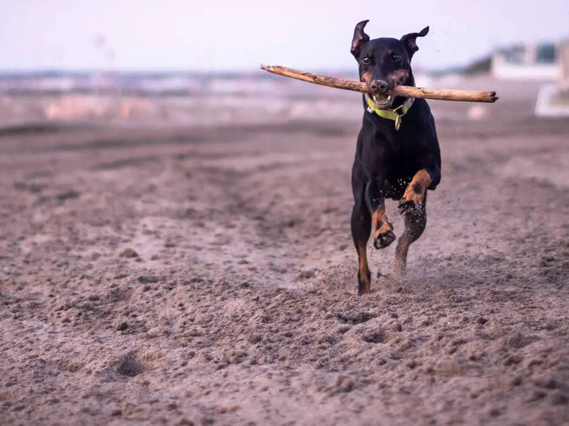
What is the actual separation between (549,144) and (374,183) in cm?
1301

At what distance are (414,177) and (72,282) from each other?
2.95 metres

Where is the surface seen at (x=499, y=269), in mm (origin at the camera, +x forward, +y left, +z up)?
(6000, -1647, -435)

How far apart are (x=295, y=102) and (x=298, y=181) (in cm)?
3001

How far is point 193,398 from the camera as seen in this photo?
386cm

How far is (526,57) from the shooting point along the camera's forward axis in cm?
6897

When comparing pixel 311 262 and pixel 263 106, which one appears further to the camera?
pixel 263 106

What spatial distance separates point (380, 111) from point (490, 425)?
96.5 inches

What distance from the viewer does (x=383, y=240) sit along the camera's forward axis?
4.89m

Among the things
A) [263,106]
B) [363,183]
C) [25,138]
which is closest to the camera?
[363,183]

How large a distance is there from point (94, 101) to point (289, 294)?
108ft

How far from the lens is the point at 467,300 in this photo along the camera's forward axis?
201 inches

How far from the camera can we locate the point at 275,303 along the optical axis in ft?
17.5

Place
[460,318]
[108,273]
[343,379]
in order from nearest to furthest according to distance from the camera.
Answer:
[343,379]
[460,318]
[108,273]

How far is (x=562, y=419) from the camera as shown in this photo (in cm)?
309

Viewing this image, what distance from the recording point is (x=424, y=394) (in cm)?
357

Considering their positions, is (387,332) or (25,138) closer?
(387,332)

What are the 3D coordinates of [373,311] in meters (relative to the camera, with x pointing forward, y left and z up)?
(4.95, -0.56, -0.63)

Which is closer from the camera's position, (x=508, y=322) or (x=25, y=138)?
(x=508, y=322)

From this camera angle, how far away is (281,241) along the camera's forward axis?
800cm

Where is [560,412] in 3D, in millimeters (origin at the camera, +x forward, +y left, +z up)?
(3143, -1105, -800)

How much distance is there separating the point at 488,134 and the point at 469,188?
1045cm

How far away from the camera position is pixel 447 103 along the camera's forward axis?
3596 centimetres
